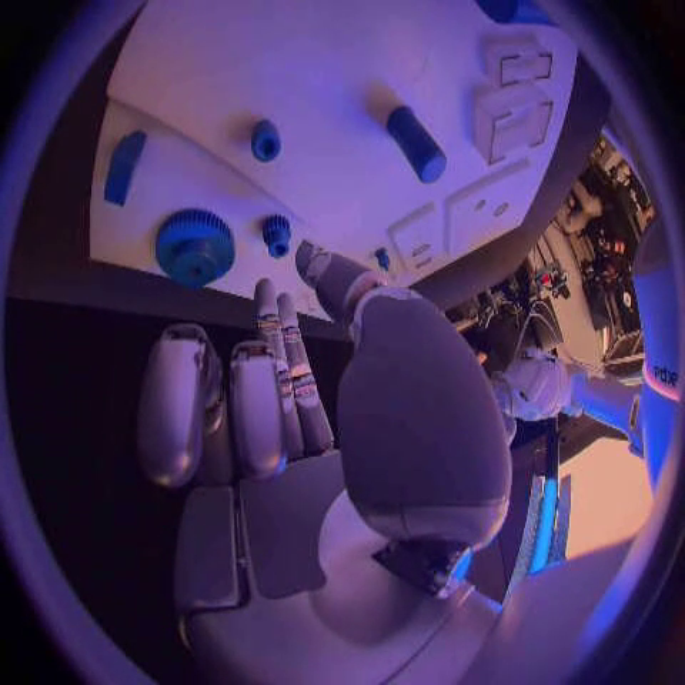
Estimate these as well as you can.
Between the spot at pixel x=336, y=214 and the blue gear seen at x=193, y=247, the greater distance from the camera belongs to the spot at pixel x=336, y=214.
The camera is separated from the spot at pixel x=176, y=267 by 10 cm.
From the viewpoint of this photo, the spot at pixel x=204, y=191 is 9 cm away.
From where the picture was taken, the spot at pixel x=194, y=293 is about 17 cm away.
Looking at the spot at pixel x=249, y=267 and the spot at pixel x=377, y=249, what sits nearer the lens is the spot at pixel x=249, y=267.
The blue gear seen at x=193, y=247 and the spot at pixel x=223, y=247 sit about 2 cm from each other.
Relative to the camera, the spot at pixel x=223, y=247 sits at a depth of 12 cm.
